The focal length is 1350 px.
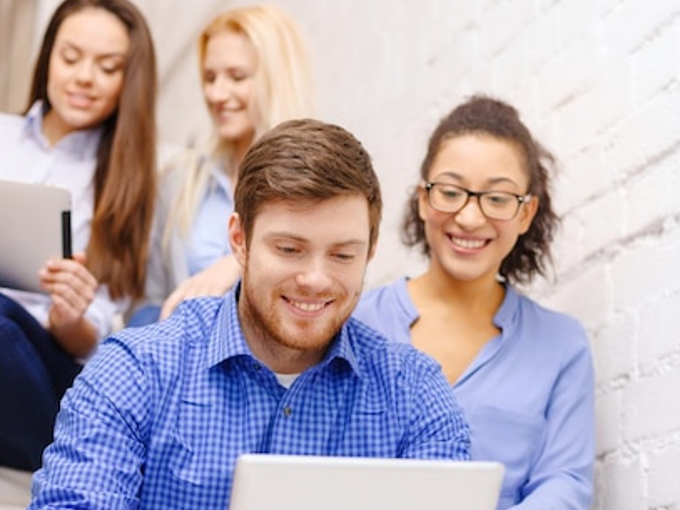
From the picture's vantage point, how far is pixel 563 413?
1.87 m

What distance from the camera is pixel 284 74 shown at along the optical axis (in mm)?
2406

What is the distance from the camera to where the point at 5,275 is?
2044 mm

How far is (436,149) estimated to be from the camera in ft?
6.53

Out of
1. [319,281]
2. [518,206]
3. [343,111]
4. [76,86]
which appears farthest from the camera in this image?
[343,111]

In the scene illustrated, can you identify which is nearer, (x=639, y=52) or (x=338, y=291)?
(x=338, y=291)

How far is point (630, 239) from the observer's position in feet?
6.43

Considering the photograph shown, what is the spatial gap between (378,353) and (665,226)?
55 centimetres

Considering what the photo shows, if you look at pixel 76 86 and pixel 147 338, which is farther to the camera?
pixel 76 86

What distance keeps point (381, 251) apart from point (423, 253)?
653 mm

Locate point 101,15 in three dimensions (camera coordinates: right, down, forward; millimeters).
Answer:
(-428, -428, 2415)

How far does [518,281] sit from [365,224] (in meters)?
0.67

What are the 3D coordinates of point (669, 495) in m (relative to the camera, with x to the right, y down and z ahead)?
(0.43, 0.32, 1.79)

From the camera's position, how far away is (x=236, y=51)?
2414 millimetres

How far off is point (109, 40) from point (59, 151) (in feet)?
0.71

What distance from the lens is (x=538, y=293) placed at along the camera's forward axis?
88.1 inches

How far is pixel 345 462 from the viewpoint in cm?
110

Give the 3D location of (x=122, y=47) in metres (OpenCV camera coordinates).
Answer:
(-0.39, -0.37, 2.41)

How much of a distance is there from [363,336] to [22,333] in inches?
27.4

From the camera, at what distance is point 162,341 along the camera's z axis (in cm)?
149

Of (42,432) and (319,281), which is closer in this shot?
(319,281)

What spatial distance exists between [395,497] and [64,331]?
3.68 feet

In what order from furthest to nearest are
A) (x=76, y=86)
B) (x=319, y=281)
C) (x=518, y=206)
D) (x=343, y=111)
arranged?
1. (x=343, y=111)
2. (x=76, y=86)
3. (x=518, y=206)
4. (x=319, y=281)
